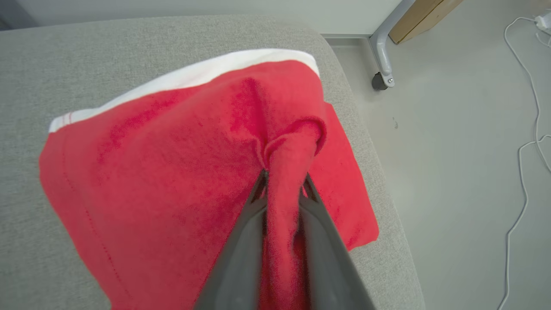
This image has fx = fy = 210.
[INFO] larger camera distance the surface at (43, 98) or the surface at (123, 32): The surface at (123, 32).
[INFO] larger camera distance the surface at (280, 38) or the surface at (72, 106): The surface at (280, 38).
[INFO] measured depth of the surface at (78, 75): 18.7 cm.
